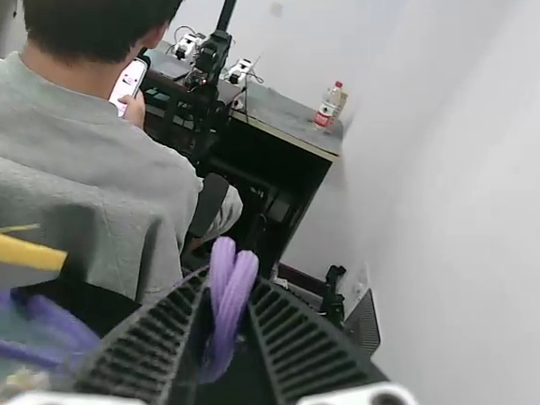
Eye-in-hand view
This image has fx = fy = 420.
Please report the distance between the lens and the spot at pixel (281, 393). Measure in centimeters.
8.7

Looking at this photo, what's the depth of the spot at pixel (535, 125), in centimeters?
100.4

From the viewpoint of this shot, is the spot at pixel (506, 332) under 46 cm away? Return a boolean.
false

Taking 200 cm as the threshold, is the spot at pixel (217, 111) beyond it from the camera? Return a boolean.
false

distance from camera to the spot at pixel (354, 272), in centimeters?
188.1

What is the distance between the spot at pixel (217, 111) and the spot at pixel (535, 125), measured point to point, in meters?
0.869

